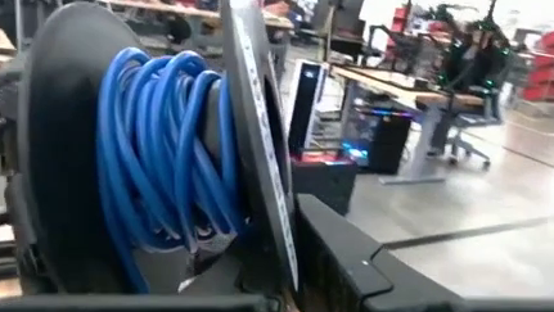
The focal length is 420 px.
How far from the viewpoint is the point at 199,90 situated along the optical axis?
0.338 ft

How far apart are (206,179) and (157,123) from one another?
1.9 centimetres

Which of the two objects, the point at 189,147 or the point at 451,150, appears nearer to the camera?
the point at 189,147

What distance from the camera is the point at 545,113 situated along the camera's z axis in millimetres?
5548

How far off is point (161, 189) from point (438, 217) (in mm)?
3016

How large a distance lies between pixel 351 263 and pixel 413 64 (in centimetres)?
376.5

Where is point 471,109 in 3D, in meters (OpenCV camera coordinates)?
(1.544, -0.373, 3.380)

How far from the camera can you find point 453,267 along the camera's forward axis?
7.638 ft

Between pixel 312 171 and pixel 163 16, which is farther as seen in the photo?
pixel 163 16

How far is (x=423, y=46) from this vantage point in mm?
3519

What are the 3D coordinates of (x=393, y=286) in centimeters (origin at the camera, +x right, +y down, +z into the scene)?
(1.7, 1.9, 6.2)

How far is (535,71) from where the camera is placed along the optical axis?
5.347 metres

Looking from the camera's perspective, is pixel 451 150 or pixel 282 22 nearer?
pixel 451 150

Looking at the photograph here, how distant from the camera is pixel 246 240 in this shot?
0.256ft

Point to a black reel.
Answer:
[66,159]

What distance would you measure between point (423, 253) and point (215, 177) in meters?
2.509

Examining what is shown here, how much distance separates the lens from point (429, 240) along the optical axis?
2.554 meters

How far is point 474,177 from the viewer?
12.212ft
